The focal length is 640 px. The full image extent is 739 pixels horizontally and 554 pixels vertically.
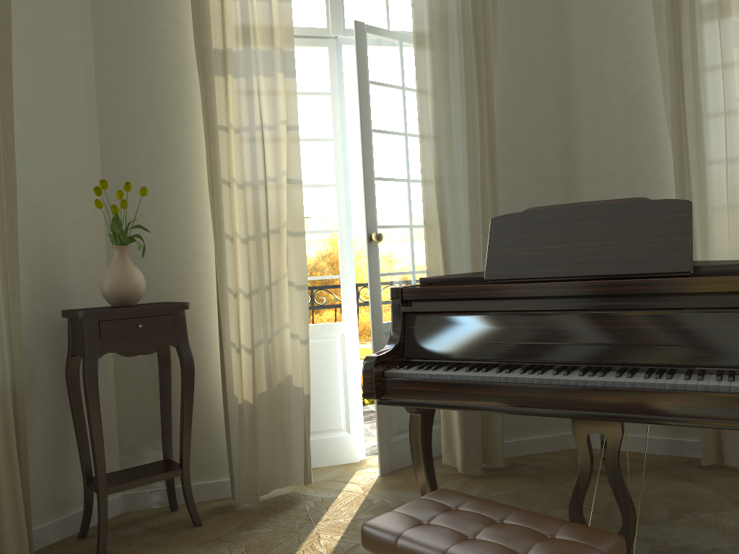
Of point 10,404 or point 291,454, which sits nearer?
point 10,404

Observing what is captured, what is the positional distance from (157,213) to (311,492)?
5.79 ft

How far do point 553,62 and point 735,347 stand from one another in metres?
2.65

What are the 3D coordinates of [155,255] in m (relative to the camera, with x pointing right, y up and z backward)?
(-1.17, 0.12, -3.49)

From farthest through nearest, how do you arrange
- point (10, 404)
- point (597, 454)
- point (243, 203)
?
point (597, 454)
point (243, 203)
point (10, 404)

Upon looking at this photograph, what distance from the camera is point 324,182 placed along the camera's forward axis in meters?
4.04

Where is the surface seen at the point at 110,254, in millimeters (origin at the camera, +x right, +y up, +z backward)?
(-1386, 118, -3429)

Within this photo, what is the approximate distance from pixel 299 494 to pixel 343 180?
190 cm

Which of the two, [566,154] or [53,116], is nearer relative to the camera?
[53,116]

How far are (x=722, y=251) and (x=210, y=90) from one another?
2.95 metres

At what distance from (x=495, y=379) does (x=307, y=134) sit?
2358 millimetres

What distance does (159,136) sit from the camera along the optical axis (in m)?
3.49

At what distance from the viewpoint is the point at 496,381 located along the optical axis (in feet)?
7.17

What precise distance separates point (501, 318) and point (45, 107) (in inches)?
96.1

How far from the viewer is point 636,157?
12.8ft

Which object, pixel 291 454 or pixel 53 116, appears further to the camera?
pixel 291 454

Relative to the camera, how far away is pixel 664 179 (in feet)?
12.6

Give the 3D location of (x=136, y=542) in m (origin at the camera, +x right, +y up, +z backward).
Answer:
(-1.11, -1.26, -3.04)

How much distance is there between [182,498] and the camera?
11.5 ft

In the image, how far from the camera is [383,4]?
4.14 meters

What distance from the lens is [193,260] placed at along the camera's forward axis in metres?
3.54

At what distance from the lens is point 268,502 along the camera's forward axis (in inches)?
136

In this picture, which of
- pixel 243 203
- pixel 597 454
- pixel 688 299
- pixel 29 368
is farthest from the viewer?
pixel 597 454
